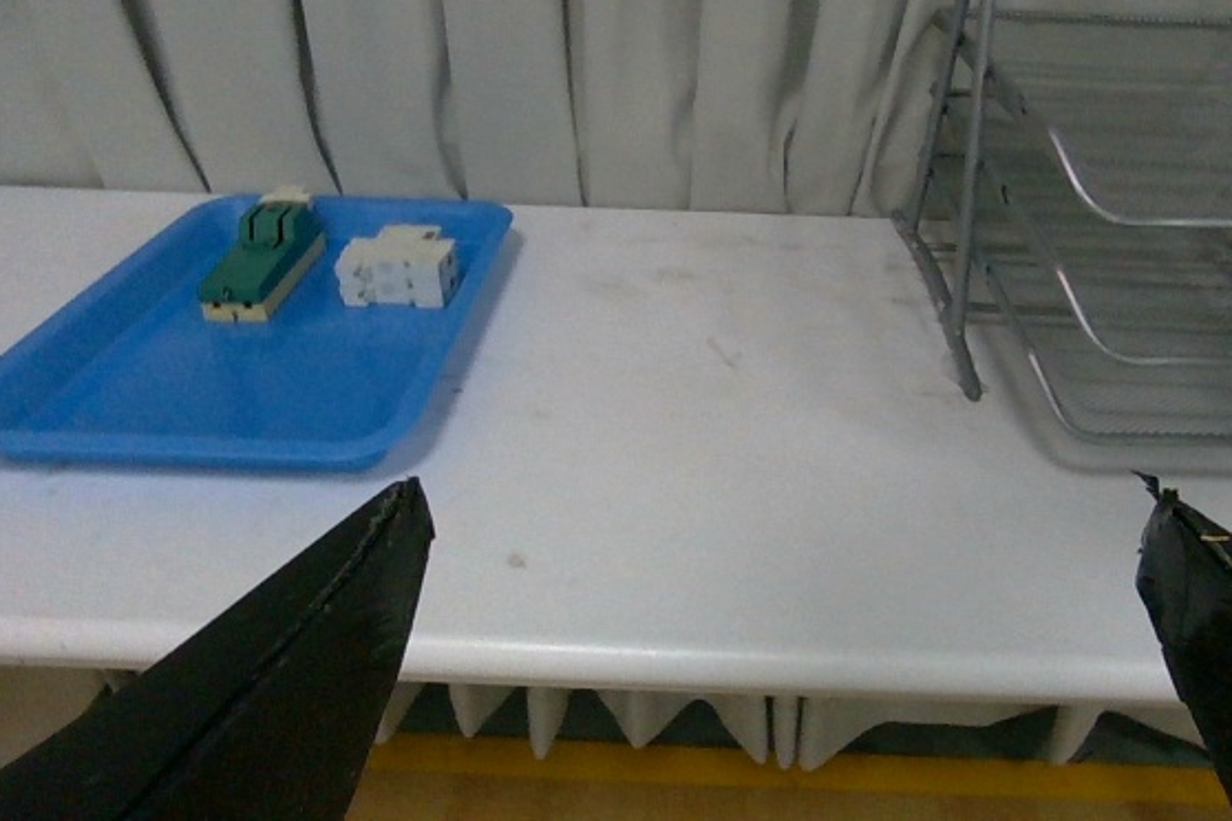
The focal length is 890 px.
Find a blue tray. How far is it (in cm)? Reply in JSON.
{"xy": [124, 380], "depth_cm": 55.7}
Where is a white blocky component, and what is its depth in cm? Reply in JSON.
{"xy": [398, 268], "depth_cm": 62.7}
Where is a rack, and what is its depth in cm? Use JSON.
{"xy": [1217, 153], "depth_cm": 69.3}
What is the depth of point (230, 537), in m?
0.44
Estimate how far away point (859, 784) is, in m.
0.94
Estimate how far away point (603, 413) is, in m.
0.54
